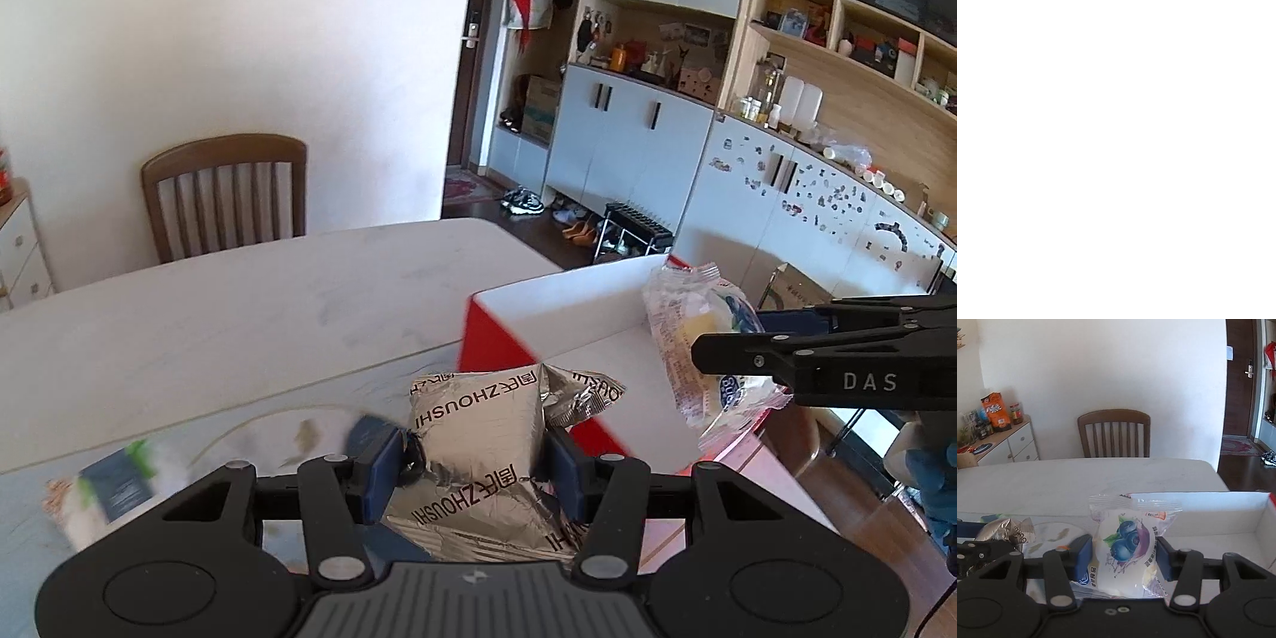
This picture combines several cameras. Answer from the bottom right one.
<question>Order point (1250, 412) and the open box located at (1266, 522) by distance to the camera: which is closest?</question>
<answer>The open box located at (1266, 522) is nearer.</answer>
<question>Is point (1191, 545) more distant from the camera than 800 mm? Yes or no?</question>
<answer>no</answer>
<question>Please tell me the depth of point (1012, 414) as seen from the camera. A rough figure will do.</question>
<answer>Looks like 124 cm.</answer>
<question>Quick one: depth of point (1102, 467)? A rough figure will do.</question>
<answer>68 cm.</answer>
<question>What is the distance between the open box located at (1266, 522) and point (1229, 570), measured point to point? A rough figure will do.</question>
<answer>They're about 36 cm apart.</answer>
